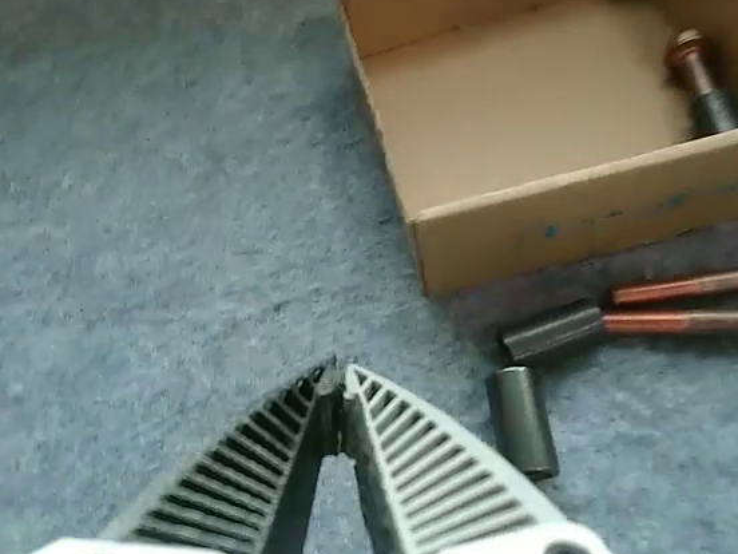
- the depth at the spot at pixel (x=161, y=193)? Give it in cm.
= 29.4
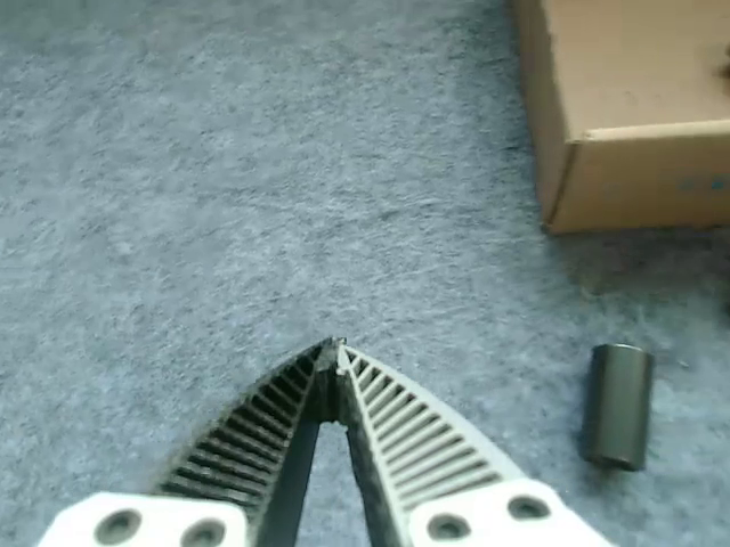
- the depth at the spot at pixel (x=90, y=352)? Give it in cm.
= 20.6
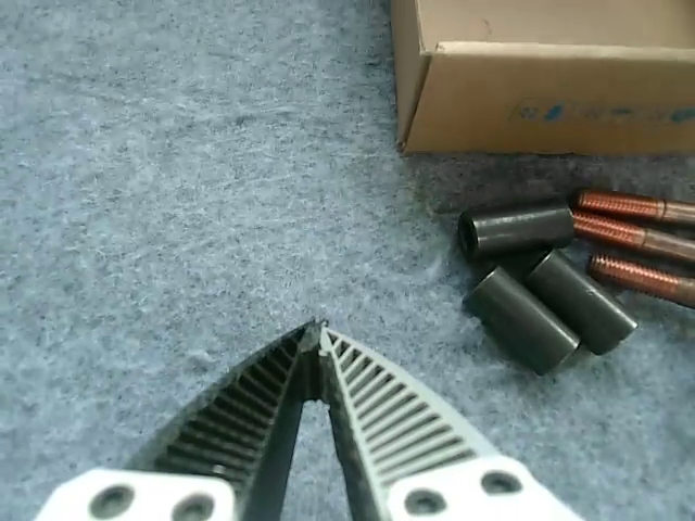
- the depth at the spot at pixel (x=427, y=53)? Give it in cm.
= 13.8
